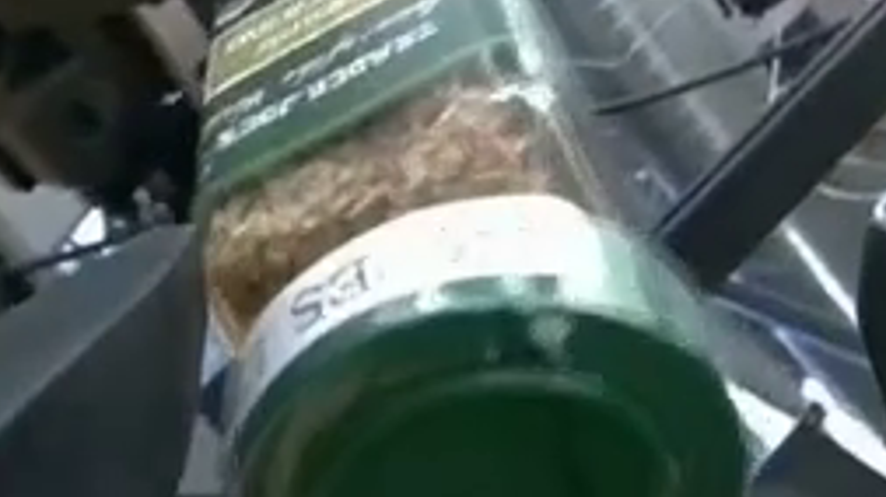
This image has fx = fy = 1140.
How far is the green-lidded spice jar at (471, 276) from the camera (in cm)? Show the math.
Physical span ≈ 3.7 cm
Endpoints: (227, 407), (607, 204)
Span in the image = sqrt((607 - 227)^2 + (407 - 204)^2) = 431 px
Depth = focal length * physical span / span in the image = 1140 * 3.7 / 431 = 9.8 cm
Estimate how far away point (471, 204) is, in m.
0.101
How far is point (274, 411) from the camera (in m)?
0.090
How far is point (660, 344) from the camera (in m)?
0.088
